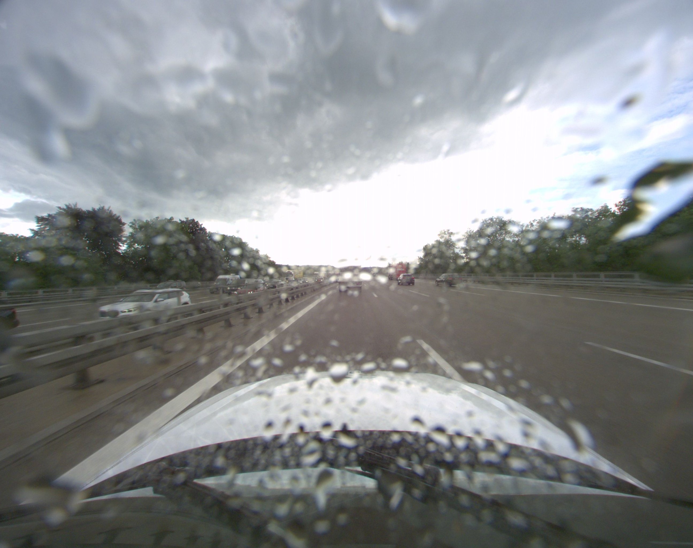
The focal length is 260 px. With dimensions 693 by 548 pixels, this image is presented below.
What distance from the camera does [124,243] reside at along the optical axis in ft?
180

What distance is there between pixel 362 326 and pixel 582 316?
7.37 meters

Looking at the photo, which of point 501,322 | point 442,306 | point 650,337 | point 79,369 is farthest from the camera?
point 442,306

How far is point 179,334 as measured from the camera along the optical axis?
4979mm

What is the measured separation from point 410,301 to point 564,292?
12833 millimetres

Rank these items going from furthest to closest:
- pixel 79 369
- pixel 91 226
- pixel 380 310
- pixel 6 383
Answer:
pixel 91 226 > pixel 380 310 > pixel 79 369 > pixel 6 383

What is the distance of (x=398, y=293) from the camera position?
2058 cm

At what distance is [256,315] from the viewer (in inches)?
373

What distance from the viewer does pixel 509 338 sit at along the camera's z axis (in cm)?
592

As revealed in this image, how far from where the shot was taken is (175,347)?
5.32 m

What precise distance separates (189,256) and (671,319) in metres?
73.7

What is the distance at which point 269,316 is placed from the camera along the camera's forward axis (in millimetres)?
9515

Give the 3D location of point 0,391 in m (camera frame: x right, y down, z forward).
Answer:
(-3.35, 1.12, 2.47)

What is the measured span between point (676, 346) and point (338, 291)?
17015 millimetres

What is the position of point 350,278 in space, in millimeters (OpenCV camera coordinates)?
(-61, 461, 20019)

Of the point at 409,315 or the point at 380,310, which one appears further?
the point at 380,310

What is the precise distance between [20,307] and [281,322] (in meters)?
5.40

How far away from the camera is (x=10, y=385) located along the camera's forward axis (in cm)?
255

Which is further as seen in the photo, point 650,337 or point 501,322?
point 501,322

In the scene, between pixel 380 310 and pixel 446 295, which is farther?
pixel 446 295

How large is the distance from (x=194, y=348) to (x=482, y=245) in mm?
83319

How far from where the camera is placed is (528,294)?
17.3 m

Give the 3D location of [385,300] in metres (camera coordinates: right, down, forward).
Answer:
(1.99, 1.60, 14.85)
